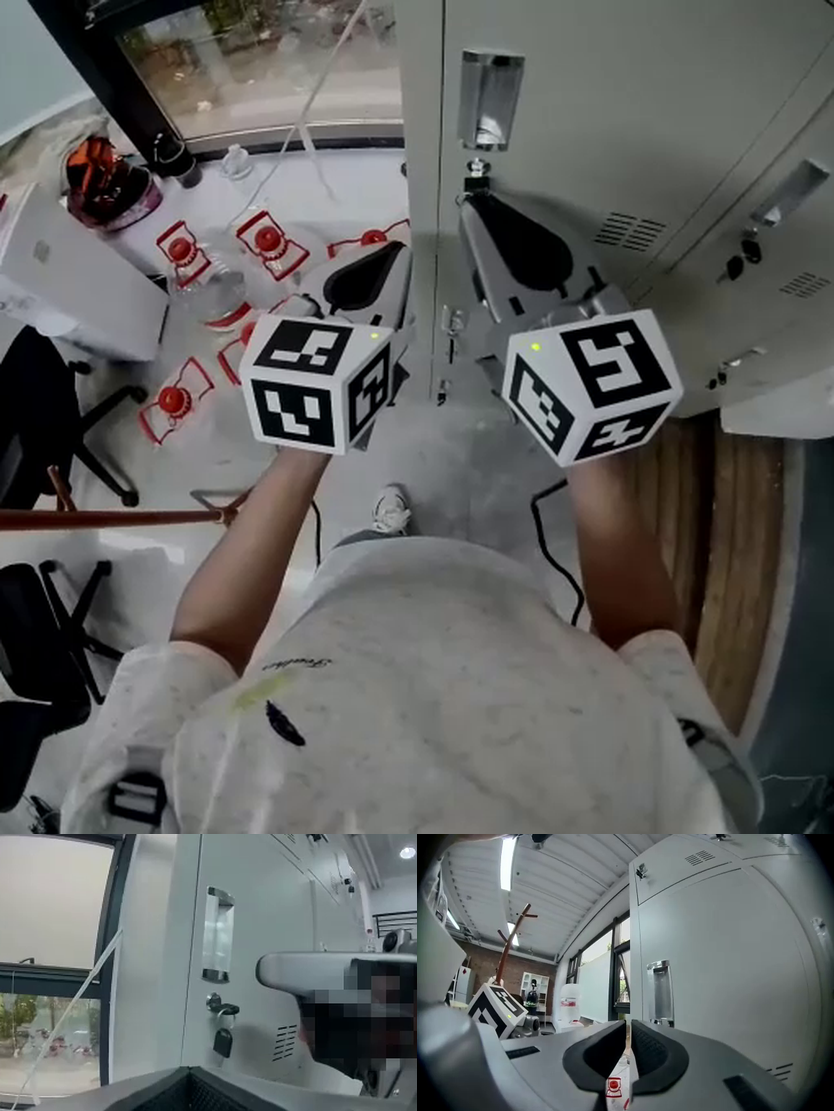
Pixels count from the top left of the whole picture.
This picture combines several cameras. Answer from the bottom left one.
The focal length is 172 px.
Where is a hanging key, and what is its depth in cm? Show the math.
Location: (221, 1037)
Edges: (222, 1027), (222, 1057)
Span in pixels = 1057 - 1027 = 30 px
Real span ≈ 2.9 cm
Depth = focal length * real span / span in pixels = 172 * 2.9 / 30 = 16.6 cm
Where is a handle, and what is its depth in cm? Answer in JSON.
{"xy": [216, 936], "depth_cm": 18.6}
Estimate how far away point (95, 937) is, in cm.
78.7
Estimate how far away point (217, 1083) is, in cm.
8.5
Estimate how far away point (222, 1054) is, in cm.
15.5
